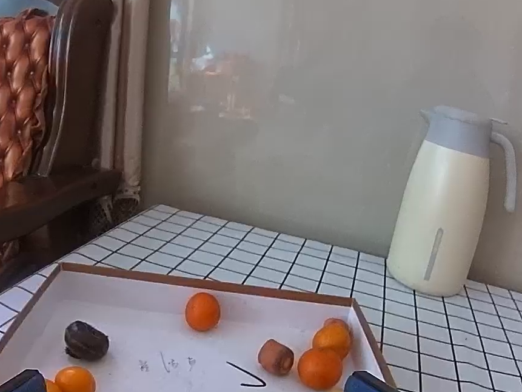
What would you say the width of the large orange at 319,367 is (centimetres)? Round it.
=> 4 cm
The large orange at 319,367 to the tray at 171,386, how far (centimetres)? Round it.
=> 13 cm
How far is the large orange at 319,367 from where the picture was taken (centimetres)? Round it.
=> 39 cm
